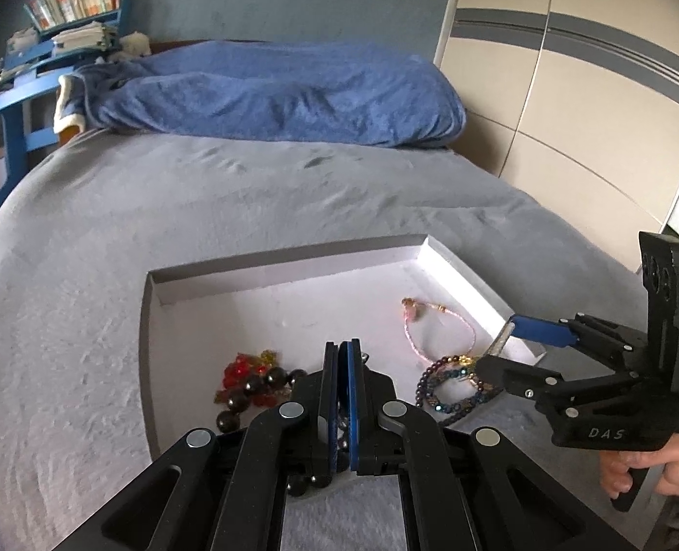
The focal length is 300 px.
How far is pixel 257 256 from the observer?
24.9 centimetres

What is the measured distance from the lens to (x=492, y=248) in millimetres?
432

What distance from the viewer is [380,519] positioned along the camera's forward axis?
12.9 cm

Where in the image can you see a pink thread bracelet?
[441, 336]

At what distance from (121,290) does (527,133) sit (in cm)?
165.8

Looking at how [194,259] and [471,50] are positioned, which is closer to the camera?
[194,259]

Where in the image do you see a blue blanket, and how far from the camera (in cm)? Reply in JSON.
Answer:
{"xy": [276, 93], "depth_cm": 76.8}

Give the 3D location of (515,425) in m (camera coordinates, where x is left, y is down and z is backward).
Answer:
(-0.141, 0.121, -0.188)

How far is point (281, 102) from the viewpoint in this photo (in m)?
0.781

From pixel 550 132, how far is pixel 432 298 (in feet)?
4.499

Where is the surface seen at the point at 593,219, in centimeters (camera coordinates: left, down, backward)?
(-110.3, -24.8, -94.0)

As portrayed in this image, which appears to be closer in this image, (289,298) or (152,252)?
(289,298)

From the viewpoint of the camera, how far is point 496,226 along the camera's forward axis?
0.510m

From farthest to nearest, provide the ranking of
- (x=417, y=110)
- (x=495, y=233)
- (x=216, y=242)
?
(x=417, y=110) > (x=495, y=233) > (x=216, y=242)

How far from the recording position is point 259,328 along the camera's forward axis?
231 mm

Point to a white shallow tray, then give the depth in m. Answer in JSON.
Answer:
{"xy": [291, 258], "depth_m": 0.266}

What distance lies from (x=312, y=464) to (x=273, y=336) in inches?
6.66

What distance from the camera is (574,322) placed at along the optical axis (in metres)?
0.178

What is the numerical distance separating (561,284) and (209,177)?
608 millimetres

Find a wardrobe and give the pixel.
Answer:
(578, 83)

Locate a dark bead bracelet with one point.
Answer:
[247, 385]

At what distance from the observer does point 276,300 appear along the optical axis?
259 mm
